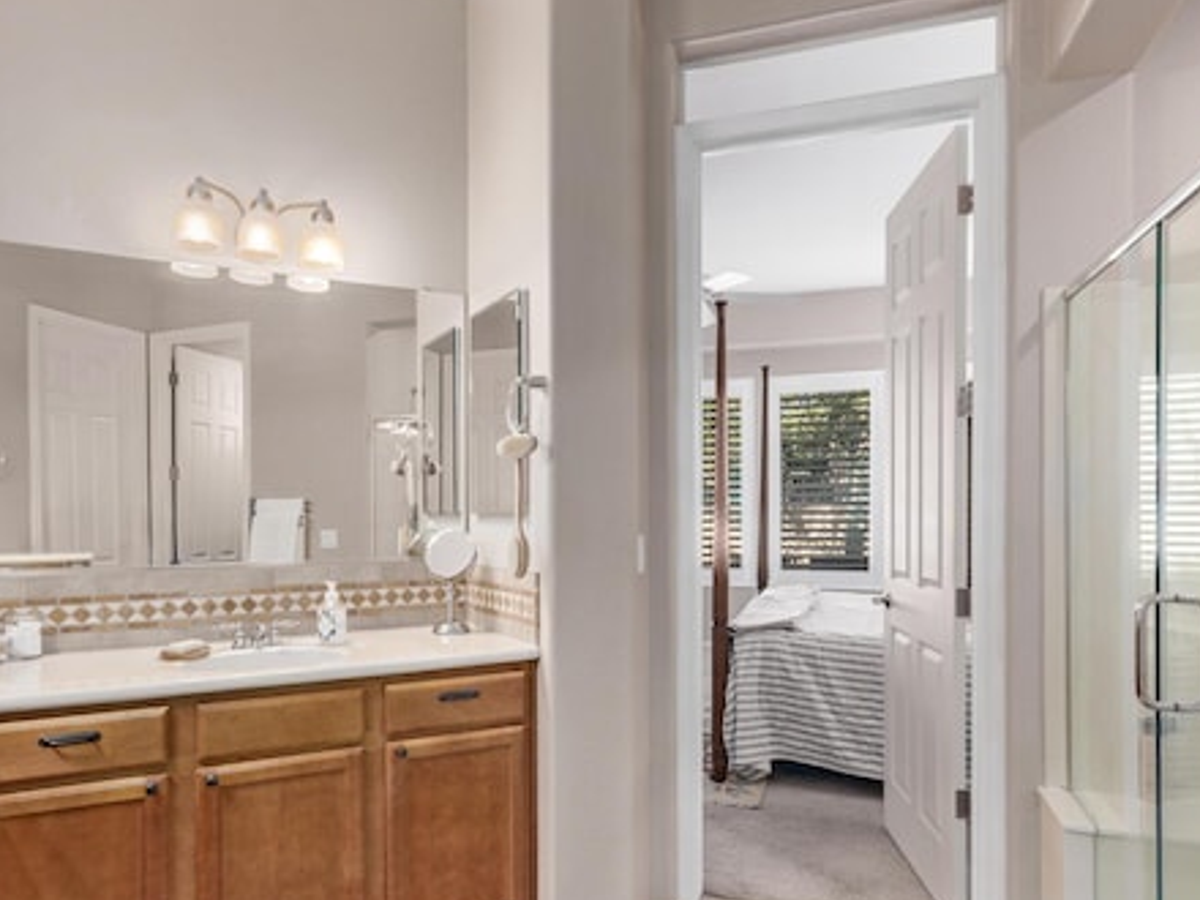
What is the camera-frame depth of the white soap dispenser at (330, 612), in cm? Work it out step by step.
Edges: (331, 580), (331, 644)
Physical size across the line of sight ≈ 19.3 cm
Apparent size = 644 − 580 = 64 px
Focal length ≈ 830 px
Depth = focal length × physical size ÷ apparent size = 830 × 19.3 ÷ 64 = 250.3 cm
